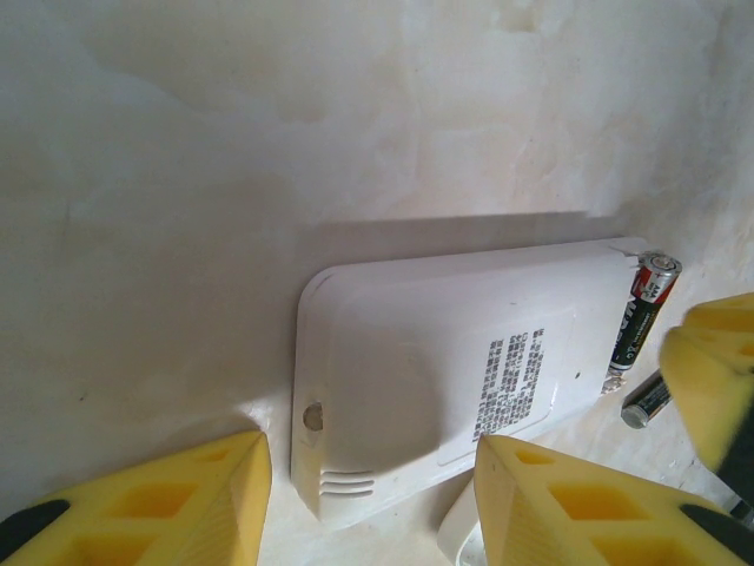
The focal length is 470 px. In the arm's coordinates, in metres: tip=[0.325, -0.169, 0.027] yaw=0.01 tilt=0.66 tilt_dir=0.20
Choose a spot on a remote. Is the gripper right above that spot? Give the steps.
Remote: at (437, 376)
Where the gripper would land: (373, 456)
Error right in the picture ≈ 0.011 m
Error up in the picture ≈ 0.018 m
Picture right, in the arm's axes = (cos(yaw), sin(yaw)) = (cos(0.01), sin(0.01)) = (1.000, 0.010)
Picture up, in the arm's axes = (-sin(yaw), cos(yaw)) = (-0.010, 1.000)
Move = error right × picture right + error up × picture up = 0.011 × (1.000, 0.010) + 0.018 × (-0.010, 1.000) = (0.011, 0.018) m
Target = tip + move = (0.325, -0.169) + (0.011, 0.018) = (0.336, -0.151) m
Length of the move = √(0.011² + 0.018²) = 0.021 m
Lined up (within 0.02 m)? 0.021 ≥ 0.02, so no
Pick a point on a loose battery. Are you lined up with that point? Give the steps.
Loose battery: at (647, 400)
Where the gripper would land: (373, 456)
Error right in the picture ≈ 0.155 m
Error up in the picture ≈ -0.049 m, ignoring height (the point only appears above the landing spot because of the viewpoint)
Picture right, in the arm's axes = (cos(yaw), sin(yaw)) = (cos(0.01), sin(0.01)) = (1.000, 0.010)
Picture up, in the arm's axes = (-sin(yaw), cos(yaw)) = (-0.010, 1.000)
Move = error right × picture right + error up × picture up = 0.155 × (1.000, 0.010) + (-0.049) × (-0.010, 1.000) = (0.155, -0.047) m
Target = tip + move = (0.325, -0.169) + (0.155, -0.047) = (0.480, -0.216) m
Length of the move = √(0.155² + (-0.047)²) = 0.162 m
Lined up (within 0.02 m)? 0.162 ≥ 0.02, so no
